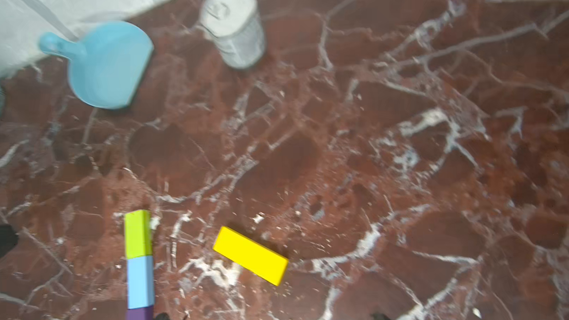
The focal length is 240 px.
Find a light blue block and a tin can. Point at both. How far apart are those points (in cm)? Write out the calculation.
Light blue block: at (139, 266), depth: about 32.0 cm
Tin can: at (231, 17), depth: about 30.7 cm
Offset in the image plane: about 32.9 cm
Depth offset = 32.0 - 30.7 = 1.3 cm
Distance = sqrt(offset in the image plane^2 + depth offset^2) = sqrt(32.9^2 + 1.3^2) = 32.9 cm
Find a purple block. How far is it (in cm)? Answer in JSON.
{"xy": [139, 316], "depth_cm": 30.6}
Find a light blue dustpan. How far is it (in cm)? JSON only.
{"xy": [108, 58], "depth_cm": 42.7}
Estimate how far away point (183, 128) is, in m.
0.36
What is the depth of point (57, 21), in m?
0.46
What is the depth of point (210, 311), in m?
0.30
